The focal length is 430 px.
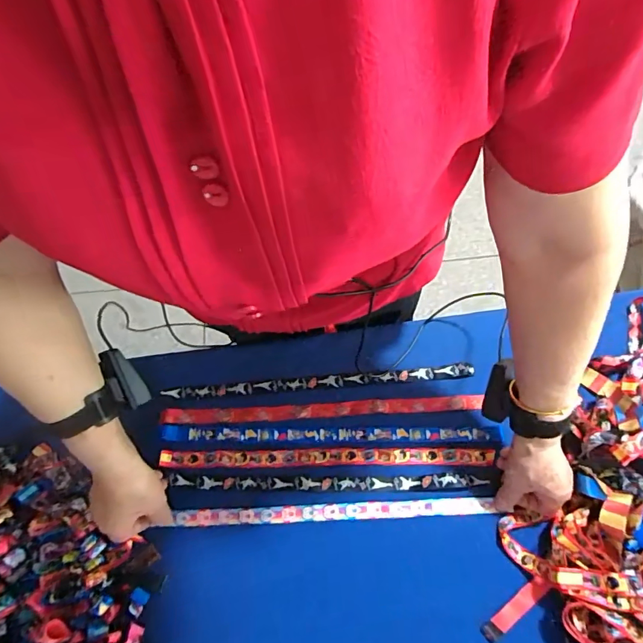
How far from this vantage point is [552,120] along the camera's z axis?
223mm

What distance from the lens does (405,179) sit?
20.2cm

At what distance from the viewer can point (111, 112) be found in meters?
0.181

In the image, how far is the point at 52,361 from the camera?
15.73 inches

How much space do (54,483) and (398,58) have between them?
2.121ft

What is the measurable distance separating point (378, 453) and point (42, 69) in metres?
0.511

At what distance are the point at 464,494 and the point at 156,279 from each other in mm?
462

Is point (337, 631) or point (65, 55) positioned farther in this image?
point (337, 631)

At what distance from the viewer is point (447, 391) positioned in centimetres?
58.9

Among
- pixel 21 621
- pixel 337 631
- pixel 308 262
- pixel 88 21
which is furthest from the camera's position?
pixel 337 631

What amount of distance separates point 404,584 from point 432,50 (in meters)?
0.677

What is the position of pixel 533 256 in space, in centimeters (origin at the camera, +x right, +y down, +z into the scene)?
(16.5, -5.0, 32.6)

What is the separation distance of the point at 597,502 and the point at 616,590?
0.096 meters

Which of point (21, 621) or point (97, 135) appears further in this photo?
point (21, 621)

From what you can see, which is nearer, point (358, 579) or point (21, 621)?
point (21, 621)

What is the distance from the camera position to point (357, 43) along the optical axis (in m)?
0.161

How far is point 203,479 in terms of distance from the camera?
1.879 ft

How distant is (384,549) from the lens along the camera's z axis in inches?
25.60

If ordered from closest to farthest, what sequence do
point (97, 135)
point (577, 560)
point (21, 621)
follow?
point (97, 135), point (577, 560), point (21, 621)

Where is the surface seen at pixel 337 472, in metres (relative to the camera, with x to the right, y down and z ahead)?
(0.022, 0.202, 0.561)

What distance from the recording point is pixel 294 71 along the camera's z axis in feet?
0.556

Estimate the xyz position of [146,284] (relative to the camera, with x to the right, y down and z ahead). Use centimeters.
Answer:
(-9.7, -2.0, 24.8)

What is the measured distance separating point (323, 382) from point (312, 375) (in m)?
0.022
